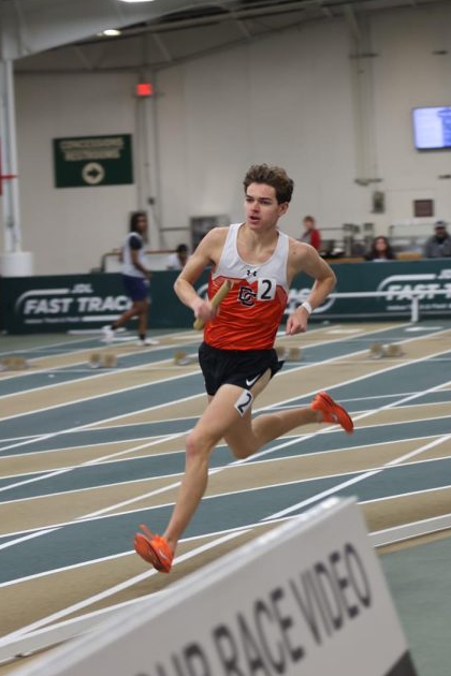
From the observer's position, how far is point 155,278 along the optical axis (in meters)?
28.8

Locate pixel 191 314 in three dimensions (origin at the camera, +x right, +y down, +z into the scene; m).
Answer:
(-0.58, -0.40, 27.88)

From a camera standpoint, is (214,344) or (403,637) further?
(214,344)

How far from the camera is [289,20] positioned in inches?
1468

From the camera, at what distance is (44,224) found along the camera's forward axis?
39.1 m

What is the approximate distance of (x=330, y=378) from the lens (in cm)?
1852

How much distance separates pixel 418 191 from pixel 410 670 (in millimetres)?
32586

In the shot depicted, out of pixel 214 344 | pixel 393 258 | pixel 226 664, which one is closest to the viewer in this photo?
pixel 226 664

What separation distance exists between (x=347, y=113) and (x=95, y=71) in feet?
20.7

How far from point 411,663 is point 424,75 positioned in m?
33.2

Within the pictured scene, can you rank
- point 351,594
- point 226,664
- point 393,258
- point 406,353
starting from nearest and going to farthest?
point 226,664, point 351,594, point 406,353, point 393,258

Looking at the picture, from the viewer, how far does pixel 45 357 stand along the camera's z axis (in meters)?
23.8

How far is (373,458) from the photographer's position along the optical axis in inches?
471

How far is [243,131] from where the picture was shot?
37869 millimetres

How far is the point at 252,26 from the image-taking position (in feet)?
123

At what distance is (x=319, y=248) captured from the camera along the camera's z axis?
114 feet

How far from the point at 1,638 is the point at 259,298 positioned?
2.32 m

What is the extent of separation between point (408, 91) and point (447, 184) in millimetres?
2322

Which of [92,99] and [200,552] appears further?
[92,99]

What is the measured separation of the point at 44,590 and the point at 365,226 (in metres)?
28.7

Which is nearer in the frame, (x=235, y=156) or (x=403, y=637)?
(x=403, y=637)

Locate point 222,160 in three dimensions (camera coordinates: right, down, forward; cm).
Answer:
(-6, -414, 3794)

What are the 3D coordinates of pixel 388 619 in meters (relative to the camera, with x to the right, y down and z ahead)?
(0.39, 0.68, 3.86)
